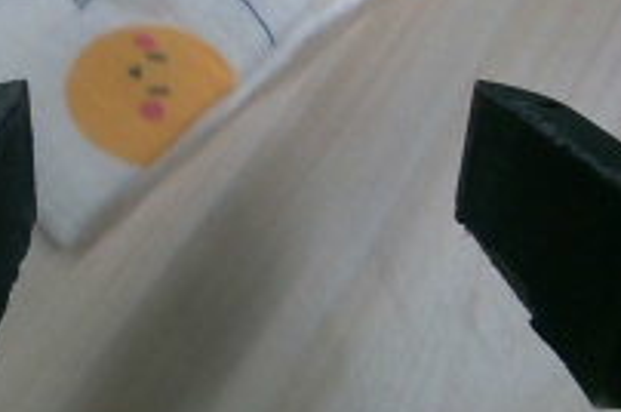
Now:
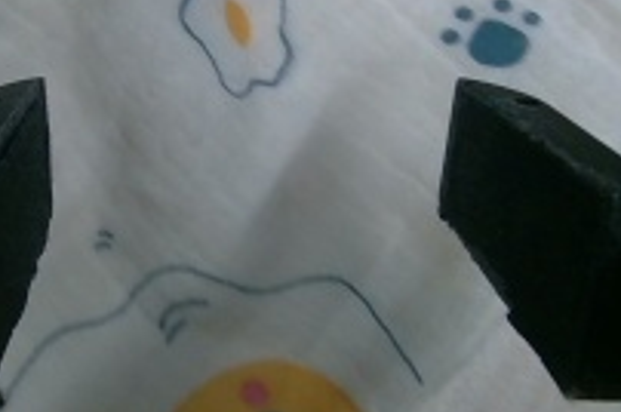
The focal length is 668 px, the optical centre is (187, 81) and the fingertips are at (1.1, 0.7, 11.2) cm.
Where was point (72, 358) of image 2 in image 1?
[3, 15]
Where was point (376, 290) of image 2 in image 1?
out of view
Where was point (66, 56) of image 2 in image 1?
out of view
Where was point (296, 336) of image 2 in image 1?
[180, 10]
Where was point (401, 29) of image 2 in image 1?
out of view
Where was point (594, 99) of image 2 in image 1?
out of view
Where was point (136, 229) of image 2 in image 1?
out of view
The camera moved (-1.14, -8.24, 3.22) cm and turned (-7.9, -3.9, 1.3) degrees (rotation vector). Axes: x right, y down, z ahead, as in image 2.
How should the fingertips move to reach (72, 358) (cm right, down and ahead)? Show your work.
In image 1: (3, 15)
Lens distortion: small
Corrected for the turn = (3, 15) rotated by (7.9, 3.9, -1.3) degrees = (45, -74)
Disparity in y = -74 - 358 = -432 px
Pixels from centre = -74 - 81 = -155 px
Depth = (focal length * move down - pixels from centre * move ahead) / disparity = (668 * (-8.24) - (-155) * 3.22) / (-432) = (-5504.32 - (-499.1)) / (-432) = -5005.22 / (-432) = 11.6 cm
Right of the camera = (x - centre x) * depth / focal length = (72 - 187) * 11.6 / 668 = -2.0 cm
Down from the camera = (y - centre y) * depth / focal length = (358 - 81) * 11.6 / 668 = 4.8 cm
Offset = (right, down, depth) - fingertips = (-2.0, 4.8, 11.6) - (1.1, 0.7, 11.2) = (-3.1, 4.1, 0.4) cm
Is that point where the fingertips would close? no
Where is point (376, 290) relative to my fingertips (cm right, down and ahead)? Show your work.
In image 1: out of view, so can't triangulate
Depth: about 11.8 cm
Right of the camera = (x - centre x) * depth / focal length = (376 - 187) * 11.8 / 668 = 3.3 cm
Down from the camera = (y - centre y) * depth / focal length = (290 - 81) * 11.8 / 668 = 3.7 cm
Offset = (right, down, depth) - fingertips = (3.3, 3.7, 11.8) - (1.1, 0.7, 11.2) = (2.2, 3.0, 0.6) cm
Is that point where the fingertips would close? no
